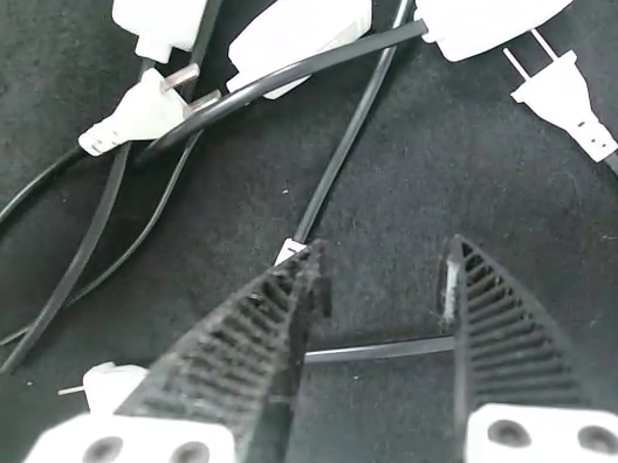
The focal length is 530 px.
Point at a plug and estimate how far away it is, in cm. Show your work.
Pixel: (555, 92)
Edges: (544, 119), (580, 73)
Apparent span = √((580 − 544)² + (119 − 73)²) = 58 px
Real span ≈ 2.0 cm
Distance from the camera = focal length × real span ÷ apparent span = 530 × 2.0 ÷ 58 = 18.3 cm
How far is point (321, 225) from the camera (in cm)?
19.8
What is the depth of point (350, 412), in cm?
19.5
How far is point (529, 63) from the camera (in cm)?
19.6
